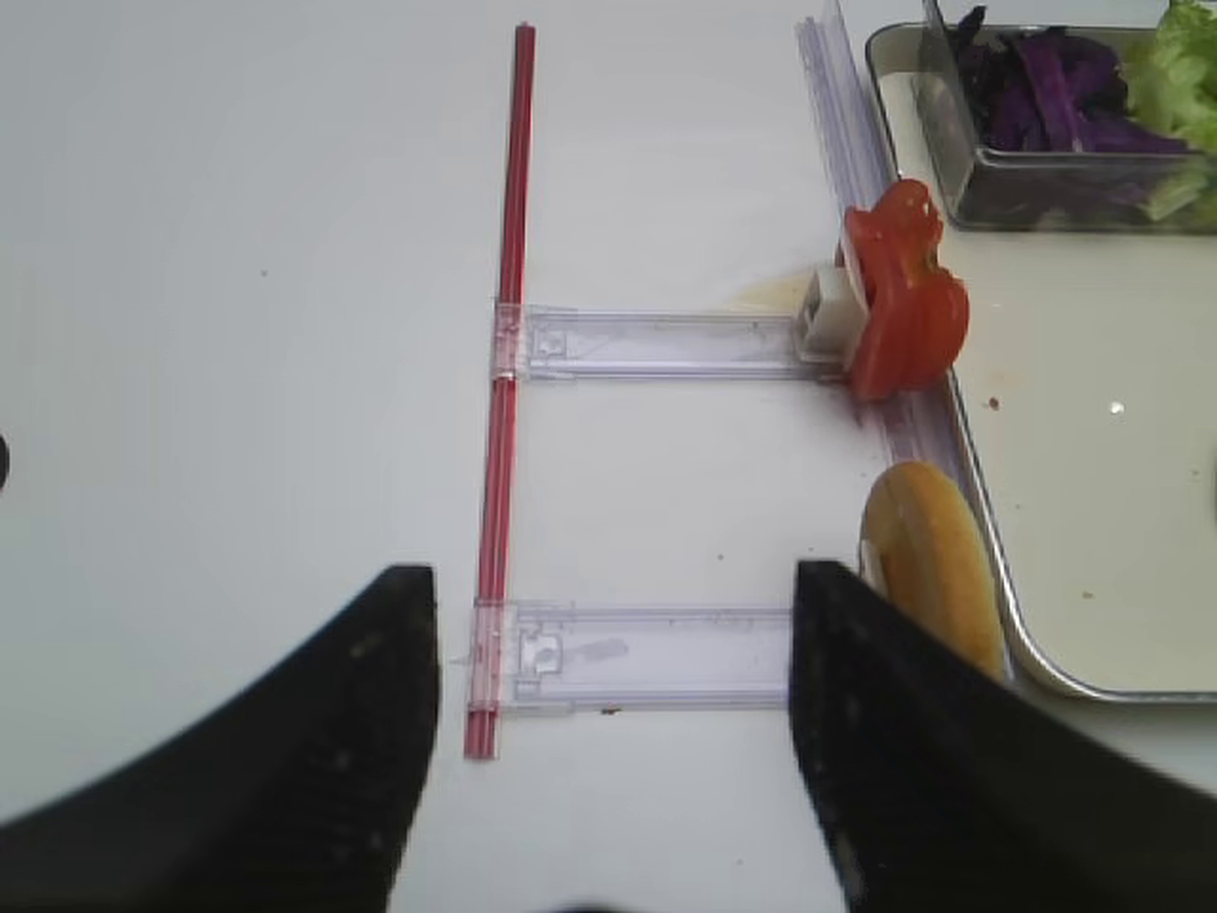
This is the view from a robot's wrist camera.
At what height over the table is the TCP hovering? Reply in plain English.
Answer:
The tool tip's height over the table is 21.4 cm.
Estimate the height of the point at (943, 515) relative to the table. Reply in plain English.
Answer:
Relative to the table, the height of the point at (943, 515) is 9.6 cm.
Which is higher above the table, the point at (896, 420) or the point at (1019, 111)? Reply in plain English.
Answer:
The one that's higher is the point at (1019, 111).
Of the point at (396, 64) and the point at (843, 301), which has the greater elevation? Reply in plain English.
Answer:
Of the point at (396, 64) and the point at (843, 301), the point at (843, 301) is higher.
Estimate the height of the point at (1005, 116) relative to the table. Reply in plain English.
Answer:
Measured up from the table, the point at (1005, 116) is at 3.0 cm.
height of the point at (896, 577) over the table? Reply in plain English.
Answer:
Relative to the table, the height of the point at (896, 577) is 6.0 cm.
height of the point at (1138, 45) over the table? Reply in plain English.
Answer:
Measured up from the table, the point at (1138, 45) is at 3.6 cm.
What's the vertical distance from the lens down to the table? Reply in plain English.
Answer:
The lens's height over the table is 33.1 cm.
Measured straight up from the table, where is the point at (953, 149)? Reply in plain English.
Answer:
Measured up from the table, the point at (953, 149) is at 2.5 cm.
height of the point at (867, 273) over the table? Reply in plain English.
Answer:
Relative to the table, the height of the point at (867, 273) is 5.0 cm.
